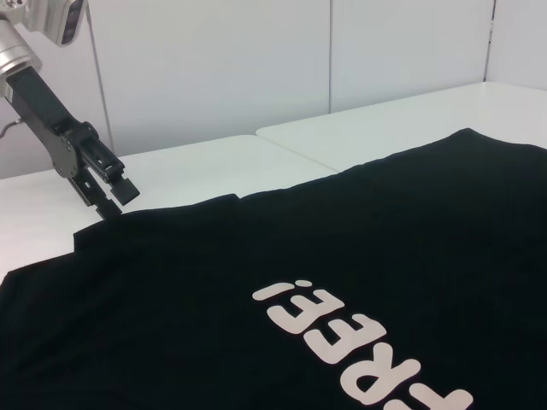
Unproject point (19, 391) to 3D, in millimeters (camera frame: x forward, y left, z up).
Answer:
(321, 160, -114)

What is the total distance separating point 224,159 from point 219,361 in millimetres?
437

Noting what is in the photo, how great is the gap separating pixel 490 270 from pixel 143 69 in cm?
57.9

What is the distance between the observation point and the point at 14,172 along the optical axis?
29.57 inches

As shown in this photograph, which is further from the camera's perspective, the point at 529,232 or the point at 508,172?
the point at 508,172

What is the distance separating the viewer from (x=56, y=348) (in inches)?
14.15

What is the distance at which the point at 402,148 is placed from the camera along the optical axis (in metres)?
0.76

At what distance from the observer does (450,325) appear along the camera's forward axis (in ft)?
1.21

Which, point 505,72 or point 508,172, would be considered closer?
point 508,172

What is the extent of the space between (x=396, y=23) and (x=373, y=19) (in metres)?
0.06

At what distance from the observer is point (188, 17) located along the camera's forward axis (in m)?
0.79

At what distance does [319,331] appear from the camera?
0.36 metres

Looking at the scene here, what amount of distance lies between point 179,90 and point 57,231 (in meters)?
0.36

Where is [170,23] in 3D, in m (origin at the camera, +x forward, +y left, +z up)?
(0.780, 0.162, 0.273)

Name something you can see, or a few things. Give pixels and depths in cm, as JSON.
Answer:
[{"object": "shirt", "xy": [342, 248], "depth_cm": 48.1}, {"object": "pale wall", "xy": [257, 60], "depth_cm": 86.7}]

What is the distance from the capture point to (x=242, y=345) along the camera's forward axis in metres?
0.35

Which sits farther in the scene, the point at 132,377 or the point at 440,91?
the point at 440,91

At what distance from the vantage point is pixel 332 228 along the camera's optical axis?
51.9cm
